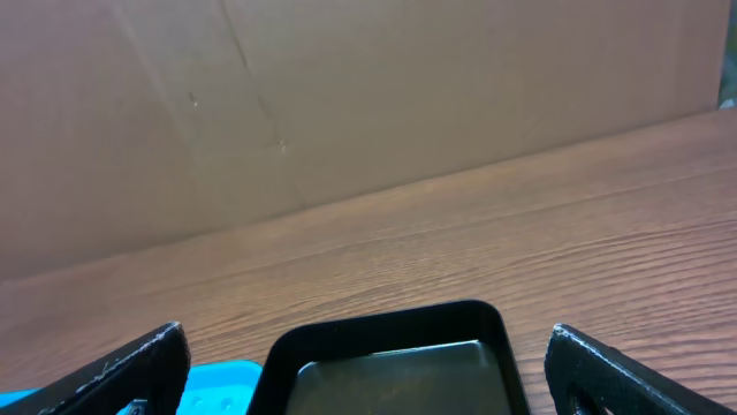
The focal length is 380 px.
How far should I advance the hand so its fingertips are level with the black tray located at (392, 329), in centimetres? Approx. 16.9 cm
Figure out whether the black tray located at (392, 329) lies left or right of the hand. Right
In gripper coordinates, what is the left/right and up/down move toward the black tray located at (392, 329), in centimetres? 2.1 cm right and 15.1 cm down
